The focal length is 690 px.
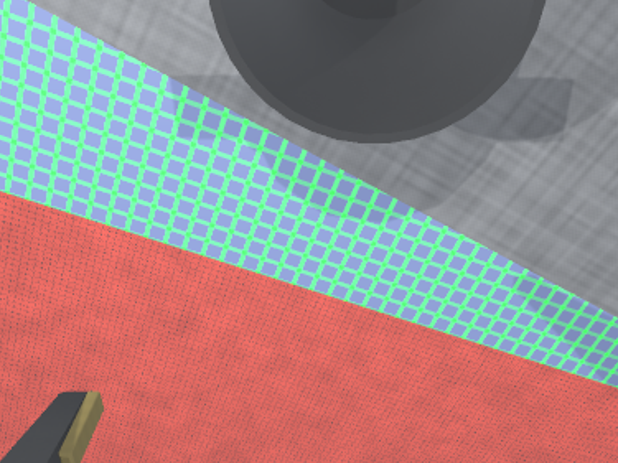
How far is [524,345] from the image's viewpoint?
1.082 feet

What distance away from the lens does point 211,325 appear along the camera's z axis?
1293mm

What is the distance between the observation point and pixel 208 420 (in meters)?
1.43

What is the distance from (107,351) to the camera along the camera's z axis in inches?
52.93

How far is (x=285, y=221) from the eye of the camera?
302 millimetres

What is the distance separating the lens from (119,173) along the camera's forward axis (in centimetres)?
29.5

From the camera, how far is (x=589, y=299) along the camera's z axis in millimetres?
312

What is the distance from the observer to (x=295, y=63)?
0.21 metres

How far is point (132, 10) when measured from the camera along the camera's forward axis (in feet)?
0.84
